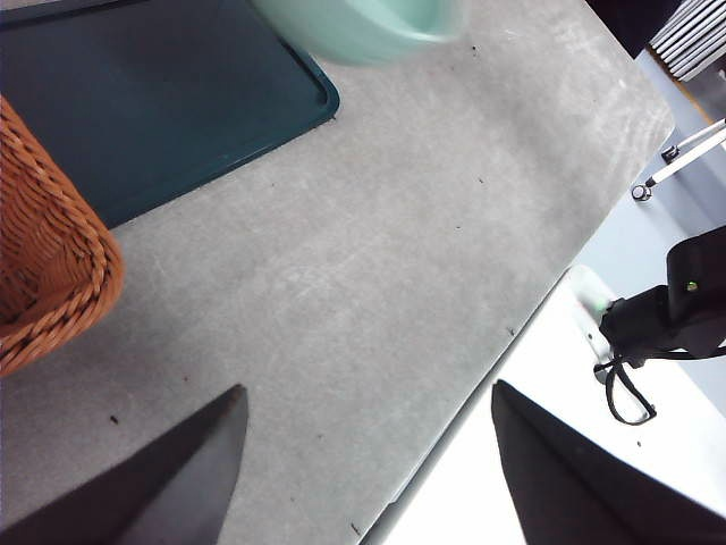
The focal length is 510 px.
Q: Along the viewing direction, how far away is the desk near x=340, y=261?
A: 40.2 inches
B: 15.7 inches
C: 25.1 inches
A: B
Q: Distance from the basket near x=45, y=273 to the desk near x=340, y=261?
A: 7.7 inches
B: 27.2 inches
C: 4.1 inches
D: 14.4 inches
A: A
Q: distance from pixel x=272, y=449 to pixel x=533, y=262?
A: 17.9 inches
B: 12.4 inches
A: B
Q: Compare the depth of the basket near x=45, y=273 and pixel x=572, y=34; which is closer to the camera?
A: pixel x=572, y=34
B: the basket near x=45, y=273
A: B
Q: what is distance between pixel x=461, y=241 and pixel x=657, y=132
A: 19.2 inches
B: 29.7 inches
A: A
Q: which of pixel x=657, y=132 and pixel x=533, y=262 does the camera see from farther away
A: pixel x=657, y=132
B: pixel x=533, y=262
A: A
Q: closer one? pixel x=272, y=449 / pixel x=31, y=157
A: pixel x=31, y=157
B: pixel x=272, y=449
A: A
Q: Would you say pixel x=461, y=241 sits under 10 inches away from the camera?
A: Yes
B: No
A: B
